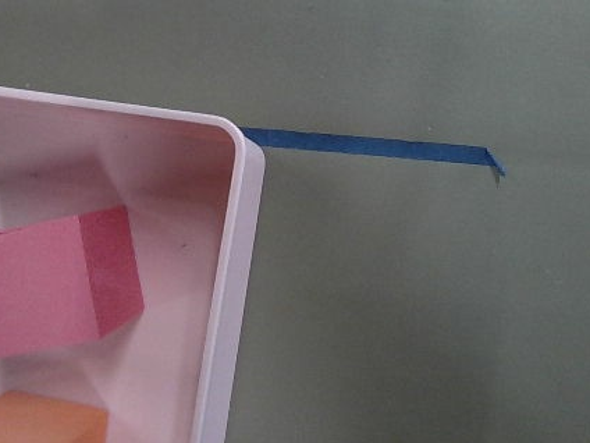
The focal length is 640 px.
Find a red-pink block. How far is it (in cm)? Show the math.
Location: (50, 279)
Endpoints: (41, 222), (66, 346)
Size in pixels = √((66 − 41)² + (346 − 222)²) = 126 px
Real size ≈ 6.1 cm
Depth = focal length × real size ÷ size in pixels = 640 × 6.1 ÷ 126 = 31.0 cm
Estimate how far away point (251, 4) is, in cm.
37.0
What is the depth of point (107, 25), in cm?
37.7
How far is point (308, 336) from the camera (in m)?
0.363
